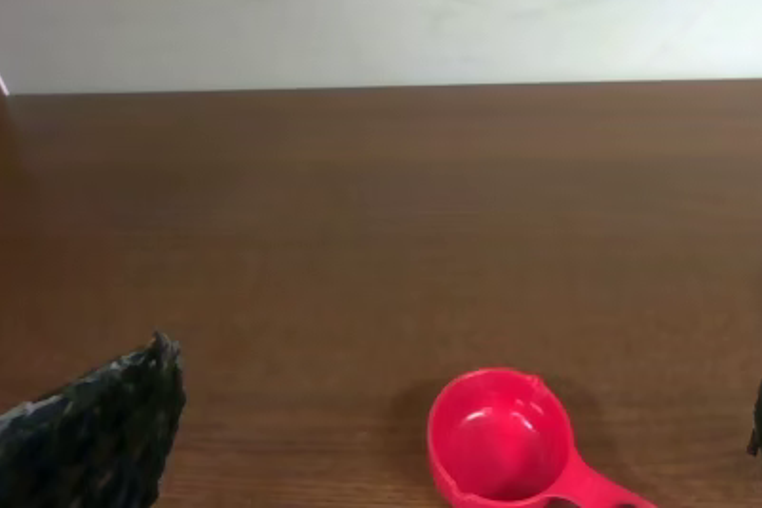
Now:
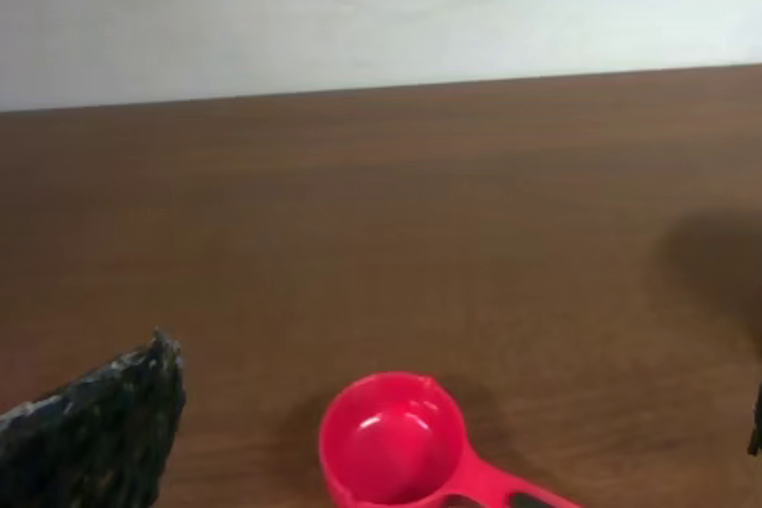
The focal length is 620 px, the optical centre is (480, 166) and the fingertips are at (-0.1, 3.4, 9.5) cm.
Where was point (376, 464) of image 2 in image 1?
[481, 458]
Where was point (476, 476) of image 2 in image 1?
[581, 482]
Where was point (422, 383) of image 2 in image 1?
[530, 382]
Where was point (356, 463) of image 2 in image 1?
[462, 455]
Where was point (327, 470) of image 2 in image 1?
[435, 459]
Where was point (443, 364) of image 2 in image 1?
[549, 365]
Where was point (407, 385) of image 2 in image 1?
[514, 382]
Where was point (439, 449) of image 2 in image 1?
[544, 451]
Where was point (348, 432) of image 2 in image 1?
[455, 424]
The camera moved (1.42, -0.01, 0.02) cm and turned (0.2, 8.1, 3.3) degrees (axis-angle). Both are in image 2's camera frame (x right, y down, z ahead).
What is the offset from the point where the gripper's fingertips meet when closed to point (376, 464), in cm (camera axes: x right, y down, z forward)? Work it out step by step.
In image 1: (481, 458)
Lens distortion: small
Without the rotation = (481, 458) rotated by (-0.2, -8.1, -3.3) degrees = (410, 465)
Shift in x = 410 - 376 = 34 px
Pixels from centre = 410 - 480 = -70 px
Depth = (focal length × move right - pixels from centre × move ahead) / shift = (620 × 1.42 - (-70) × 0.02) / 34 = (880.4 - (-1.4)) / 34 = 881.8 / 34 = 25.9 cm
Right of the camera = (x - centre x) × depth / focal length = (376 - 480) × 25.9 / 620 = -4.3 cm
Down from the camera = (y - centre y) × depth / focal length = (464 - 166) × 25.9 / 620 = 12.4 cm
Offset = (right, down, depth) - fingertips = (-4.3, 12.4, 25.9) - (-0.1, 3.4, 9.5) = (-4.2, 9.0, 16.4) cm
Is that point where the fingertips would close? no
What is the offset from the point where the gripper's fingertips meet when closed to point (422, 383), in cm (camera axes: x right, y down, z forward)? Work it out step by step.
In image 1: (530, 382)
Lens distortion: small
Without the rotation = (530, 382) rotated by (-0.2, -8.1, -3.3) degrees = (455, 383)
Shift in x = 455 - 422 = 33 px
Pixels from centre = 455 - 480 = -25 px
Depth = (focal length × move right - pixels from centre × move ahead) / shift = (620 × 1.42 - (-25) × 0.02) / 33 = (880.4 - (-0.5)) / 33 = 880.9 / 33 = 26.7 cm
Right of the camera = (x - centre x) × depth / focal length = (422 - 480) × 26.7 / 620 = -2.5 cm
Down from the camera = (y - centre y) × depth / focal length = (383 - 166) × 26.7 / 620 = 9.3 cm
Offset = (right, down, depth) - fingertips = (-2.5, 9.3, 26.7) - (-0.1, 3.4, 9.5) = (-2.4, 5.9, 17.2) cm
Is that point where the fingertips would close? no
